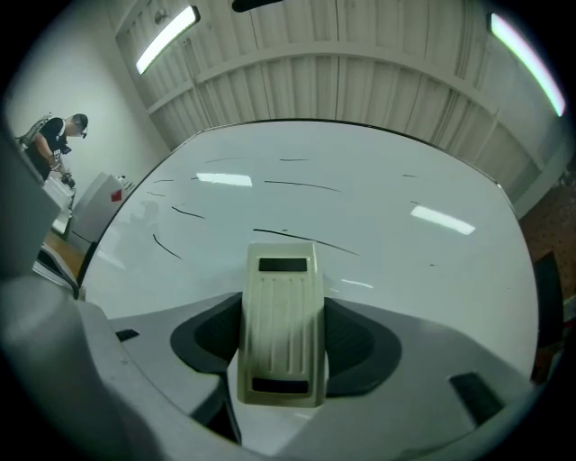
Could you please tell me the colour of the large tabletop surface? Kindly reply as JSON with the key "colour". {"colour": "white"}
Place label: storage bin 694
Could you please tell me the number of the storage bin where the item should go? Storage bin 694.
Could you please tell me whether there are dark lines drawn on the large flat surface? Yes, there are.
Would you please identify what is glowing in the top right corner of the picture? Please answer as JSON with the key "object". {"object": "ceiling light"}
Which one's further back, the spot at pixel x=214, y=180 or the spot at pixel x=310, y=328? The more distant is the spot at pixel x=214, y=180.
